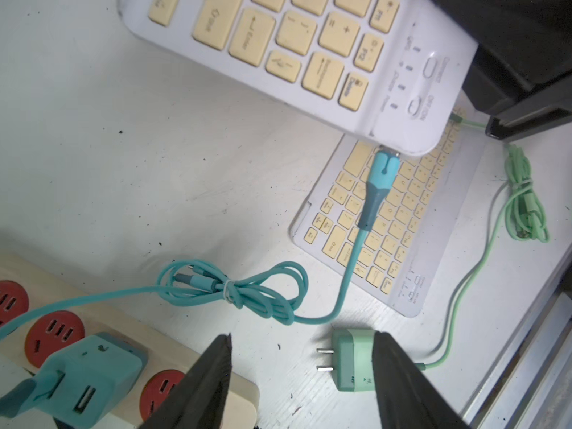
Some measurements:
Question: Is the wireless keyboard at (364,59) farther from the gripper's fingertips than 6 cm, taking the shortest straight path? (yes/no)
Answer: Yes.

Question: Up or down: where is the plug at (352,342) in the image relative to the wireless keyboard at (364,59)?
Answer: Down.

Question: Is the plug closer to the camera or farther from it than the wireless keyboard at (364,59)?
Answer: Farther.

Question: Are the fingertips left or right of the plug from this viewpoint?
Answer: Left.

